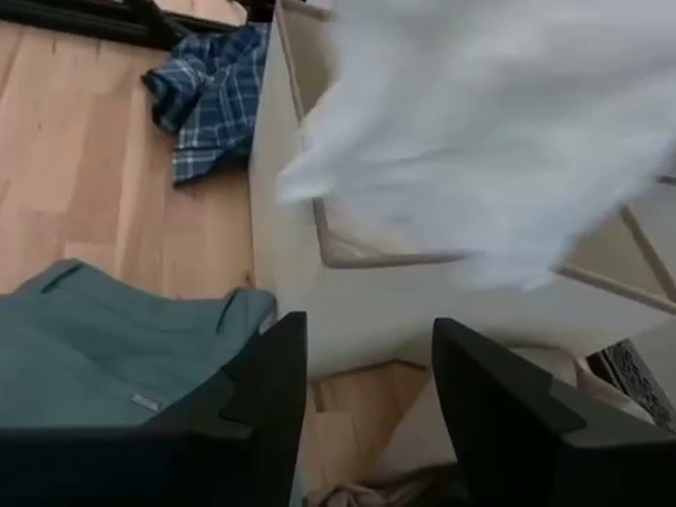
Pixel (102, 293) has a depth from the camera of 36.3 cm.
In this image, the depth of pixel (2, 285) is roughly 38.3 cm.
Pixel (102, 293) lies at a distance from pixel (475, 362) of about 35.4 cm.
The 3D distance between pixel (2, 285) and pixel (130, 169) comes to 18.1 cm.
